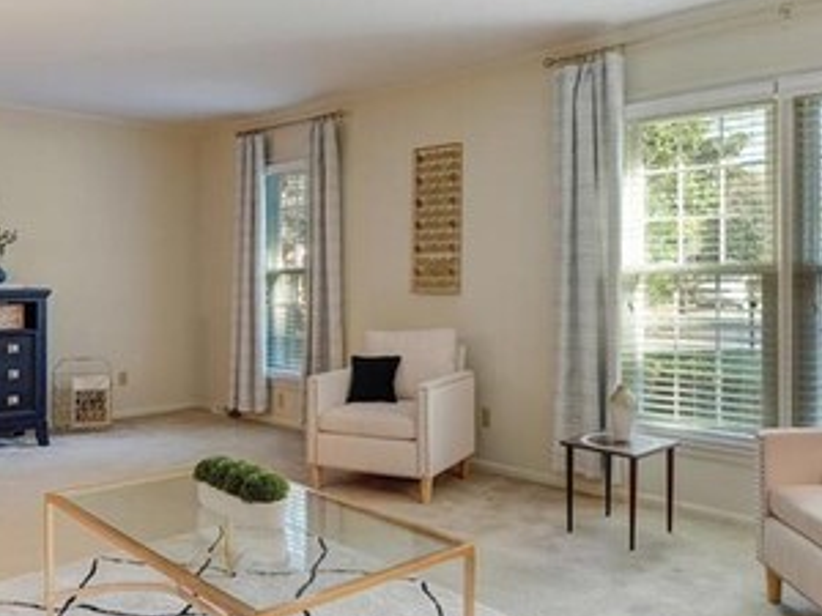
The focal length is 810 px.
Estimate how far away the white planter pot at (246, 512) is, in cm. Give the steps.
Edges: (198, 504), (290, 516)
Real span ≈ 26.0 cm
Span in the image = √((290 - 198)² + (516 - 504)²) = 93 px
Depth = focal length · real span / span in the image = 810 · 26.0 / 93 = 226.5 cm
